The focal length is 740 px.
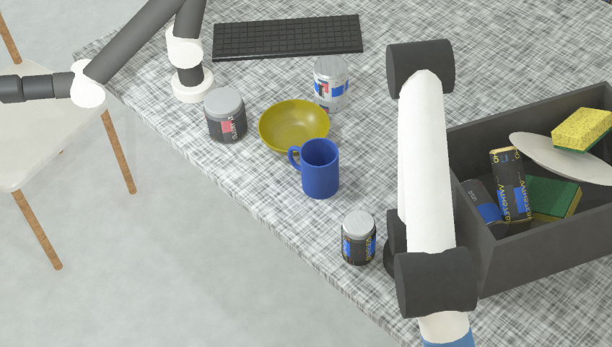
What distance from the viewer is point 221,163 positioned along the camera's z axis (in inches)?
60.86

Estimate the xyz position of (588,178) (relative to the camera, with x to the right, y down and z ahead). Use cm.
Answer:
(49.3, 0.9, 128.7)

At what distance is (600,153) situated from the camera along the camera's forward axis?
58.33 inches

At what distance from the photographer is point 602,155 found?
147.9 centimetres

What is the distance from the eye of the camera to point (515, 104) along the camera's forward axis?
1615 millimetres

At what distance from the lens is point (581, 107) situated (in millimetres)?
1414

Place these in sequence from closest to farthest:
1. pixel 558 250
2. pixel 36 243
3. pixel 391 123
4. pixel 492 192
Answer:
pixel 558 250, pixel 492 192, pixel 391 123, pixel 36 243

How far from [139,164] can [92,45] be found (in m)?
1.022

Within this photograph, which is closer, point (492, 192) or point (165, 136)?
point (492, 192)

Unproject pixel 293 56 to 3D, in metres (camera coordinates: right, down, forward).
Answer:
(-0.030, -0.277, 1.741)

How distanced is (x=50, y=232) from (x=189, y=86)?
1222 mm

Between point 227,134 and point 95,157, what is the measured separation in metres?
1.420

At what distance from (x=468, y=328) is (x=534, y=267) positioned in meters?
0.406

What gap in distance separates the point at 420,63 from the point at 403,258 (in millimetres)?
306

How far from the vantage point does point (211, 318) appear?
2.357 metres

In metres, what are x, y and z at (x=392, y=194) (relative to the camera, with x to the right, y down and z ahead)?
(0.174, 0.041, 1.474)

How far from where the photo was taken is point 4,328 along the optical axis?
236.9 centimetres

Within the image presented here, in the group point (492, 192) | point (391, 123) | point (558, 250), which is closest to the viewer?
point (558, 250)

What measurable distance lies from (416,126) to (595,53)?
2.916ft

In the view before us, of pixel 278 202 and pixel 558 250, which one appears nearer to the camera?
pixel 558 250

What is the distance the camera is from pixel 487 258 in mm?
1225

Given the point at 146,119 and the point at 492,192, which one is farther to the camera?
the point at 146,119

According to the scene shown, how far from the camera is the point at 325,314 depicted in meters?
2.348
